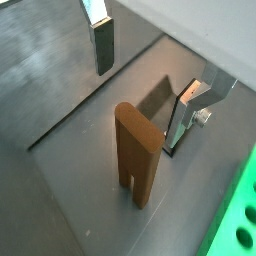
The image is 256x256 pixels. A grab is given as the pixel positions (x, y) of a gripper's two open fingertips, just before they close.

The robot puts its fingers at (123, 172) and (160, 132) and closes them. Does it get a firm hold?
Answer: Yes

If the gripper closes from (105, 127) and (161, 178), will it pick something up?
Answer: Yes

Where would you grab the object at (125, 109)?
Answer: [[108, 122], [168, 168]]

